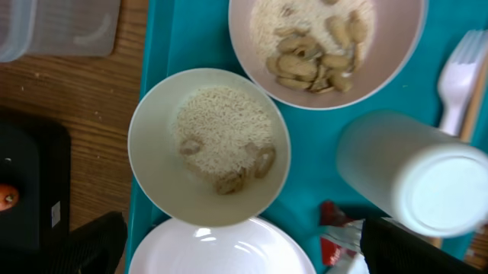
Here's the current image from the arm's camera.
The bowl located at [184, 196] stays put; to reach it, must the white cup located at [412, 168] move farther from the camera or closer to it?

Farther.

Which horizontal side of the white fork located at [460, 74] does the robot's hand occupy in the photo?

Left.

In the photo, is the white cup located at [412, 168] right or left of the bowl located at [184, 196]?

Right.

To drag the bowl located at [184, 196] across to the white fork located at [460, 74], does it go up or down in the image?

Up.

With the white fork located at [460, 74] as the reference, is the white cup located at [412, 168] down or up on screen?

Down.

